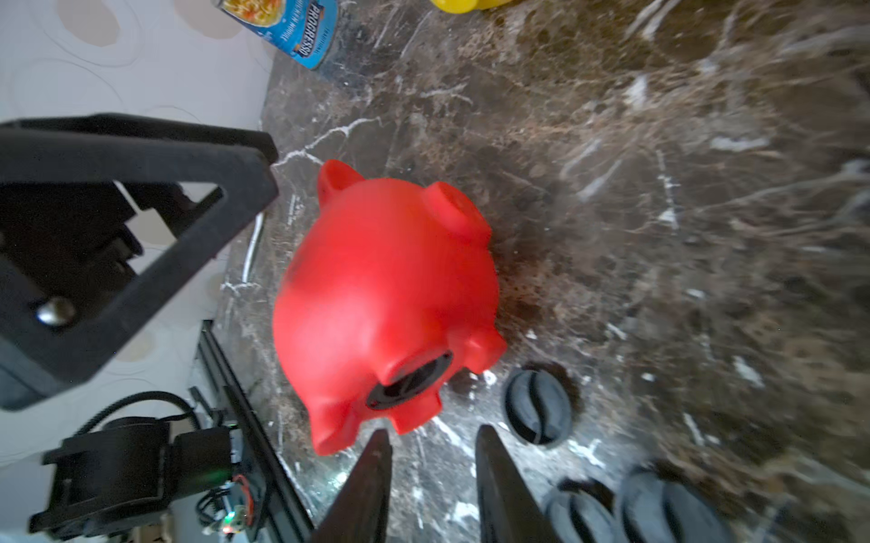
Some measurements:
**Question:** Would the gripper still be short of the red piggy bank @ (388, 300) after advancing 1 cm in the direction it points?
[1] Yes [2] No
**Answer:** 1

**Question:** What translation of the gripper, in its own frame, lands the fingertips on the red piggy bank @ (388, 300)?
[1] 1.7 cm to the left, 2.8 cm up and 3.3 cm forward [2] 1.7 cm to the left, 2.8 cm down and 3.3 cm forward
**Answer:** 1

